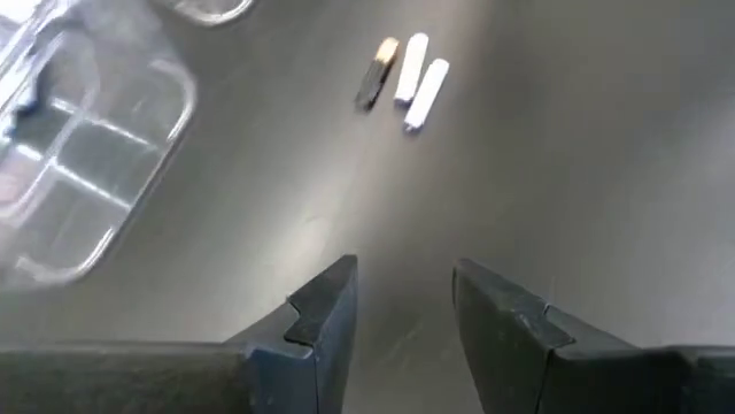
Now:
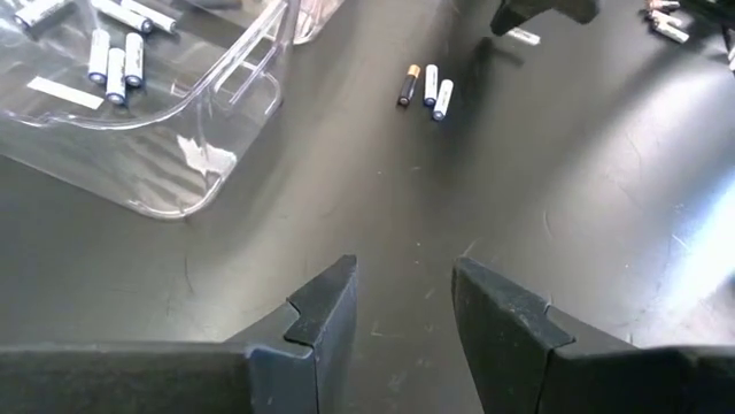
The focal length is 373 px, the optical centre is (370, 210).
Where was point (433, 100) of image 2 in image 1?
[407, 101]
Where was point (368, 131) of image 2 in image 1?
[303, 156]
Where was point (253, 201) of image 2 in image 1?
[146, 263]
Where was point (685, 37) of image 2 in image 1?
out of view
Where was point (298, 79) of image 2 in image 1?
[222, 80]
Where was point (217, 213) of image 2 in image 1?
[107, 278]
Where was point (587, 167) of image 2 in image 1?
[652, 201]
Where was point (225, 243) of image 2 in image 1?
[111, 316]
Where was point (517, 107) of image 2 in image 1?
[552, 96]
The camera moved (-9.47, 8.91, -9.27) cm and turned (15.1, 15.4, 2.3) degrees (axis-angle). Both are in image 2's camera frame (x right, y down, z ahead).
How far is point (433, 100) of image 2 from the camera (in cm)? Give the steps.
In image 1: (407, 101)
Lens distortion: small
Corrected for the turn = (407, 101) rotated by (-15.1, -15.4, -2.3) degrees = (304, 203)
Parallax in x = 304 - 433 = -129 px
Pixels from centre = 304 - 370 = -66 px
Depth = (focal length * move right - pixels from centre * move ahead) / parallax = (373 * (-9.47) - (-66) * (-9.27)) / (-129) = (-3532.31 - 611.82) / (-129) = -4144.13 / (-129) = 32.1 cm
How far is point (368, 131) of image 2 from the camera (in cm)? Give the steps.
In image 1: (303, 156)
Lens distortion: small
Corrected for the turn = (303, 156) rotated by (-15.1, -15.4, -2.3) degrees = (191, 260)
Parallax in x = 191 - 368 = -177 px
Pixels from centre = 191 - 370 = -179 px
Depth = (focal length * move right - pixels from centre * move ahead) / parallax = (373 * (-9.47) - (-179) * (-9.27)) / (-177) = (-3532.31 - 1659.33) / (-177) = -5191.64 / (-177) = 29.3 cm
